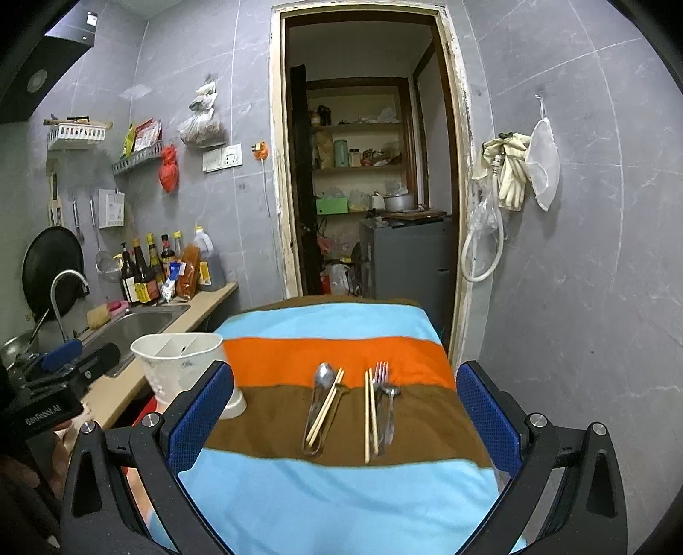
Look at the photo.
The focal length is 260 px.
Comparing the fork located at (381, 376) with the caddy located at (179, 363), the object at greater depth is the fork.
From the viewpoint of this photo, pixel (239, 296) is 1.041 meters away.
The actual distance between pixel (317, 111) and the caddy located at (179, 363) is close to 2.235 meters.
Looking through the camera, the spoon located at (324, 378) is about 0.429 meters away.
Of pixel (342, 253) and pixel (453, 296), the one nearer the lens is pixel (453, 296).
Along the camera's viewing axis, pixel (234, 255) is 0.984 meters out.
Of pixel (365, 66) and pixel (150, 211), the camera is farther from pixel (365, 66).
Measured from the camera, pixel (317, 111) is 1.863 meters away.
